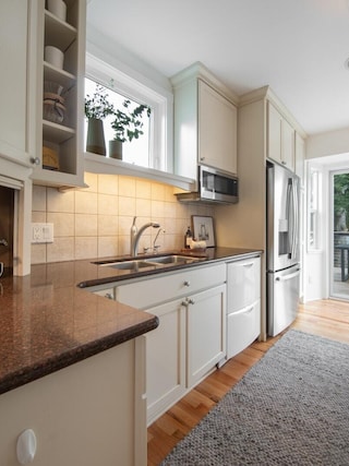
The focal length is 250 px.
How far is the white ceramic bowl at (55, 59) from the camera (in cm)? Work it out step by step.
Endpoints: (54, 46), (54, 67)
Physical span: about 11.1 cm
Apparent span = 67 - 46 = 21 px
Distance from the camera = focal length * physical span / apparent span = 250 * 11.1 / 21 = 132.1 cm
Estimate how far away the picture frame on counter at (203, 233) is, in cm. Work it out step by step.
Endpoints: (206, 215), (206, 247)
Physical span: about 32.9 cm
Apparent span = 247 - 215 = 32 px
Distance from the camera = focal length * physical span / apparent span = 250 * 32.9 / 32 = 257.0 cm
